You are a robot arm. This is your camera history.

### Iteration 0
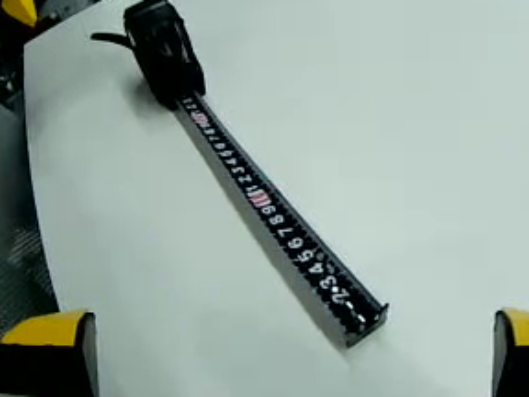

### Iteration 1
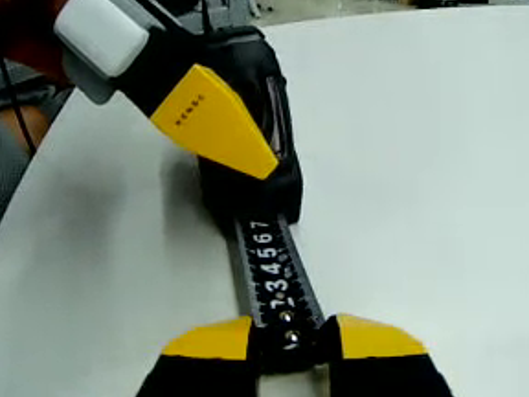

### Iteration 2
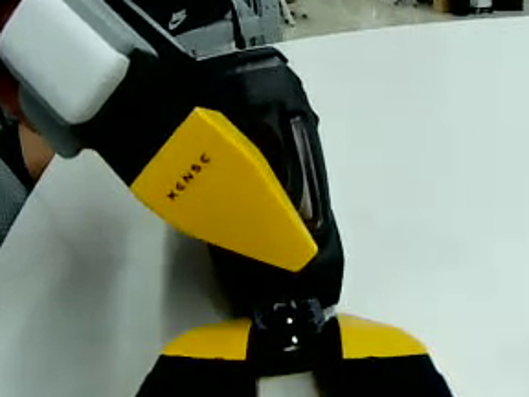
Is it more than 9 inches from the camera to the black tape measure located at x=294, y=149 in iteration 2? No.
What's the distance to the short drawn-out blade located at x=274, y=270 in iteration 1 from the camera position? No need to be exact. The camera sees the short drawn-out blade located at x=274, y=270 in iteration 1 at a depth of 6 inches.
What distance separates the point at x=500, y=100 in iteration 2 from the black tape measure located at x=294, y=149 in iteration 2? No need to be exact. Measured point to point, the point at x=500, y=100 in iteration 2 and the black tape measure located at x=294, y=149 in iteration 2 are 9 inches apart.
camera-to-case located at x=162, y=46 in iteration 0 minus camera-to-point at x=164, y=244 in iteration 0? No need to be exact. The difference in camera distance, the case located at x=162, y=46 in iteration 0 minus the point at x=164, y=244 in iteration 0, is 2 inches.
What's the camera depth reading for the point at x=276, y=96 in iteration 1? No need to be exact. From where the picture was taken, the point at x=276, y=96 in iteration 1 is about 7 inches away.
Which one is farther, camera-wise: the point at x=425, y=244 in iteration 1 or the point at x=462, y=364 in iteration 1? Of the pair the point at x=425, y=244 in iteration 1 and the point at x=462, y=364 in iteration 1, the one farther out is the point at x=425, y=244 in iteration 1.
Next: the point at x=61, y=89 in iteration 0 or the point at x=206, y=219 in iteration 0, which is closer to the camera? Between the point at x=206, y=219 in iteration 0 and the point at x=61, y=89 in iteration 0, the nearer to the camera turns out to be the point at x=206, y=219 in iteration 0.
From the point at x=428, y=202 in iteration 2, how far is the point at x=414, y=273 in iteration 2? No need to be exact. The direct distance between the point at x=428, y=202 in iteration 2 and the point at x=414, y=273 in iteration 2 works out to 2 inches.
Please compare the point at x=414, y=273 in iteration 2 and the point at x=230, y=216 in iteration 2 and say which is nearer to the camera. Comparing how far the point at x=414, y=273 in iteration 2 and the point at x=230, y=216 in iteration 2 are from the camera, the nearer is the point at x=230, y=216 in iteration 2.
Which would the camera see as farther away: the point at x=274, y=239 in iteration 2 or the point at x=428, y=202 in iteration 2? For the point at x=274, y=239 in iteration 2 versus the point at x=428, y=202 in iteration 2, the deeper object is the point at x=428, y=202 in iteration 2.
